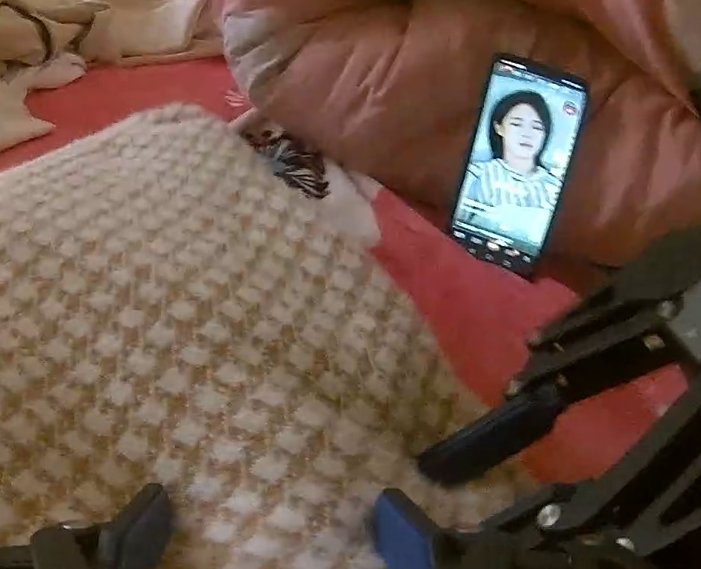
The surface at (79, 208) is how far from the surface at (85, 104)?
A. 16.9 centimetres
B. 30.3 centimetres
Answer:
B.
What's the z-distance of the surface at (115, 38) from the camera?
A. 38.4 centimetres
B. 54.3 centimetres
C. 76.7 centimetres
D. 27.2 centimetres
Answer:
B.
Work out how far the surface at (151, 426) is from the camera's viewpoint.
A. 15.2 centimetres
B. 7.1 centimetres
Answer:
A.
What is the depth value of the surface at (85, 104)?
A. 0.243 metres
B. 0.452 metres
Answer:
B.
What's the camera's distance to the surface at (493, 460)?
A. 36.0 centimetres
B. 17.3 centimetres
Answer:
B.
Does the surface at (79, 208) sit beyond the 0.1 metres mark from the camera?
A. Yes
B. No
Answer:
A.
